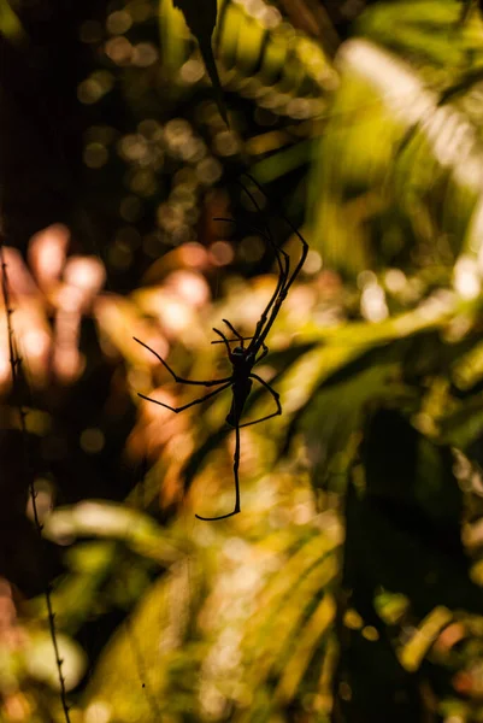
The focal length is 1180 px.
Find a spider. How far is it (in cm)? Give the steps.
Position in the image: (245, 352)
Edges: (196, 516), (283, 217)
Apparent size = sqrt((283 - 196)^2 + (516 - 217)^2) = 311 px
True size ≈ 13.0 cm
Distance = focal length * true size / apparent size = 1180 * 13.0 / 311 = 49.3 cm
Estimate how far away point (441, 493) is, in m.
0.660
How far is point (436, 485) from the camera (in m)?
0.662
